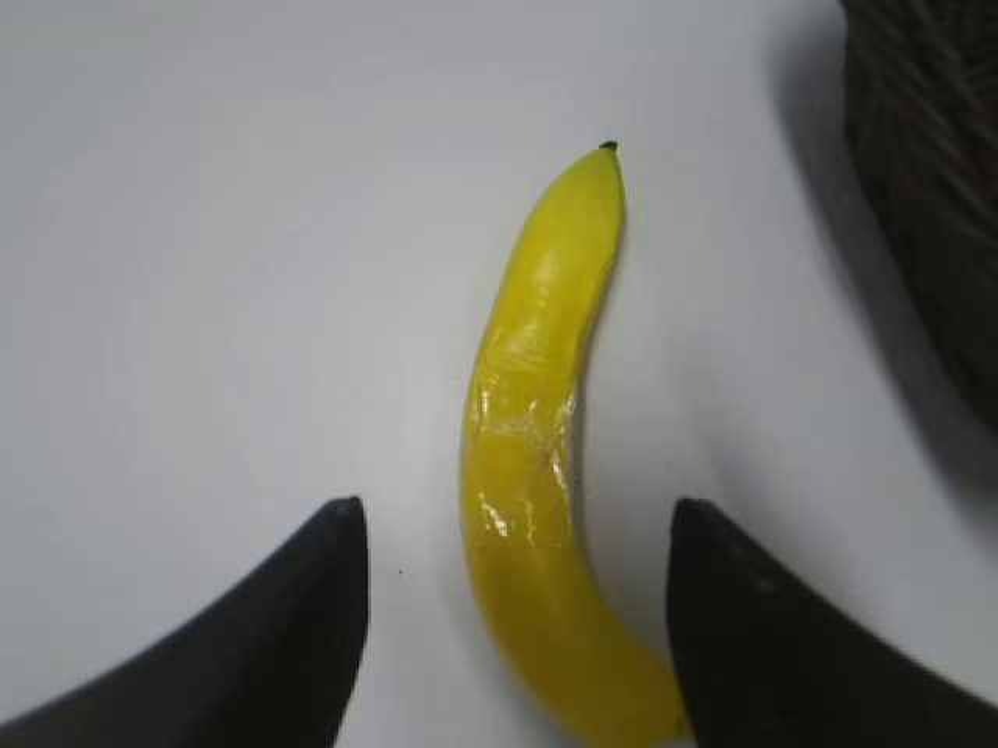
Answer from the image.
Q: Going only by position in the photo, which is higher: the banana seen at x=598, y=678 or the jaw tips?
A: the jaw tips
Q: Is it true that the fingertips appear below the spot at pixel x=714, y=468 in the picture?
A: yes
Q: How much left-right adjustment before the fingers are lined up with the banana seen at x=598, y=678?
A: right: 1.0 inches
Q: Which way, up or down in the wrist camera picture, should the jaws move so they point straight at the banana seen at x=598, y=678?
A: down
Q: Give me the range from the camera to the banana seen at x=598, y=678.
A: 8.5 inches
